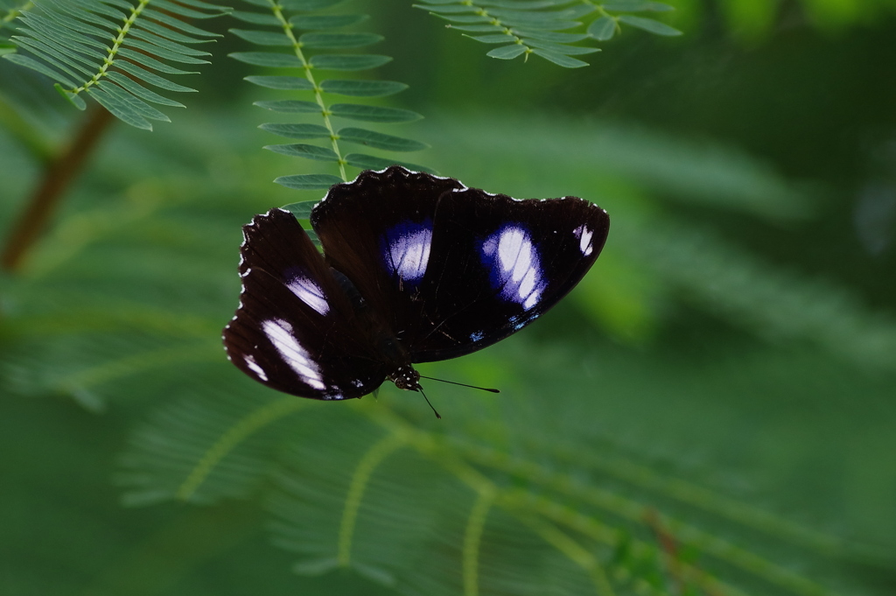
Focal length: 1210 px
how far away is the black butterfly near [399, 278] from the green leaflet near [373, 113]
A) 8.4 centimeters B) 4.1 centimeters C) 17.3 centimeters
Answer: B
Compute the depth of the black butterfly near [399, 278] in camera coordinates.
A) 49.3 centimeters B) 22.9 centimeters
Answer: B
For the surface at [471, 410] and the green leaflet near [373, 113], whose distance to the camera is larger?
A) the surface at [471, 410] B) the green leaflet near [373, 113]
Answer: A
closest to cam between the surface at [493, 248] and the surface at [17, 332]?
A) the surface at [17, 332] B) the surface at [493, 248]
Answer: B
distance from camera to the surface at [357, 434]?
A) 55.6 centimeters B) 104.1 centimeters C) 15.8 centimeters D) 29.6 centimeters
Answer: D
